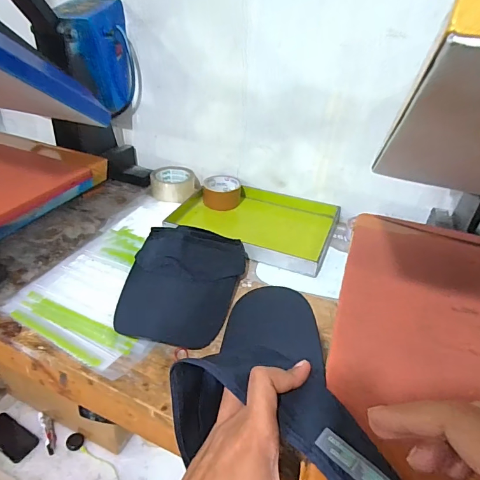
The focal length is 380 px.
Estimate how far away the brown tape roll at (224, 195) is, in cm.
85.0
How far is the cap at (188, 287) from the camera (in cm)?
58.0
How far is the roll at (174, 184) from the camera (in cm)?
88.6
